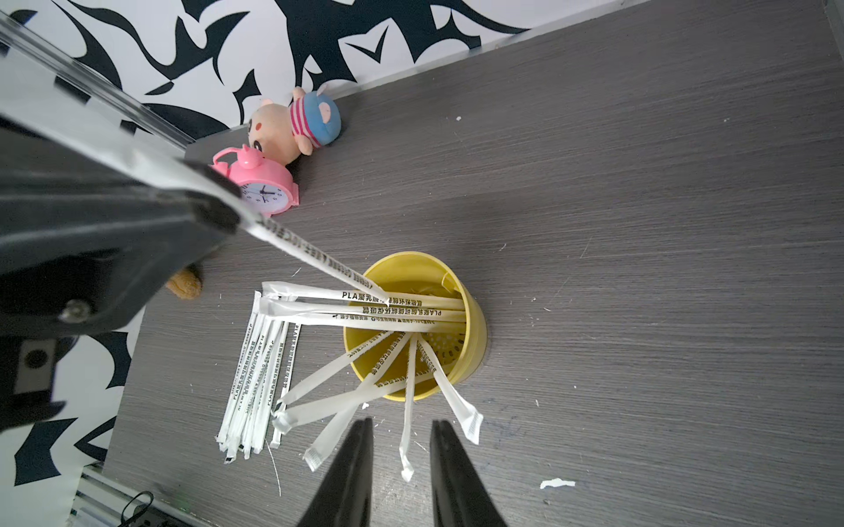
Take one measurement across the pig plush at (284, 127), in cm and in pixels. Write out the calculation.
True span ≈ 16.1 cm
Endpoints: (249, 143), (336, 106)
Apparent span = √((336 - 249)² + (143 - 106)²) = 95 px
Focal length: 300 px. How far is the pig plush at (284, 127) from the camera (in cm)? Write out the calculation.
Depth = focal length × true span / apparent span = 300 × 16.1 / 95 = 50.8 cm
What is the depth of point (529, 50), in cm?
44.3
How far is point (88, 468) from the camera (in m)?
0.610
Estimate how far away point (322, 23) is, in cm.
48.3
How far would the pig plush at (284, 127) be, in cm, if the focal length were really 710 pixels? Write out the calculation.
Depth = focal length × true span / apparent span = 710 × 16.1 / 95 = 120.3 cm
